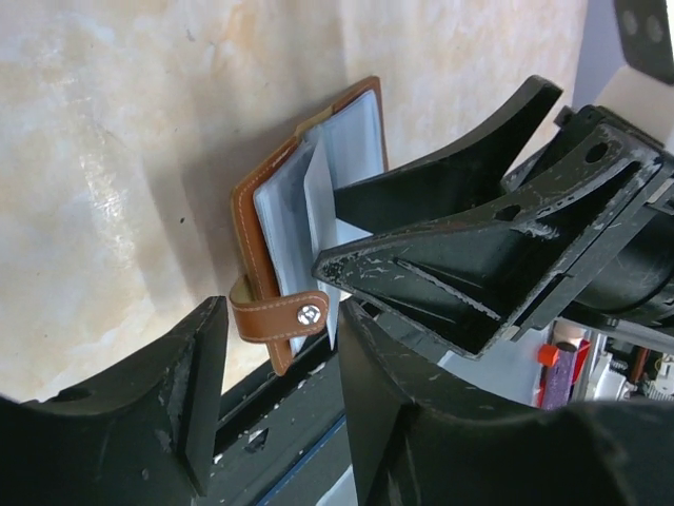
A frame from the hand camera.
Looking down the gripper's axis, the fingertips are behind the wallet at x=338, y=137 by 12.5cm.
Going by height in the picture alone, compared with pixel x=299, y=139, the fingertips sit lower.
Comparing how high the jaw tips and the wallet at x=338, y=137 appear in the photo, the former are lower.
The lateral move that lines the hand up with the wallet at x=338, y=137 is 3.2cm to the right.
